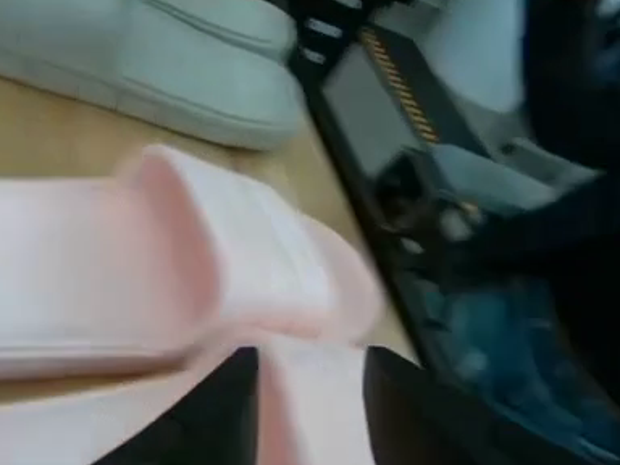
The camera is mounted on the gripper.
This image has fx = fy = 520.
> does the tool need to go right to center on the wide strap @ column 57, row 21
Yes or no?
No
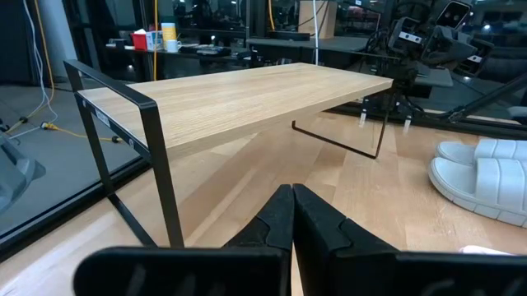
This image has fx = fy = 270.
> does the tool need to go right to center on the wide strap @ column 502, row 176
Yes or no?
Yes
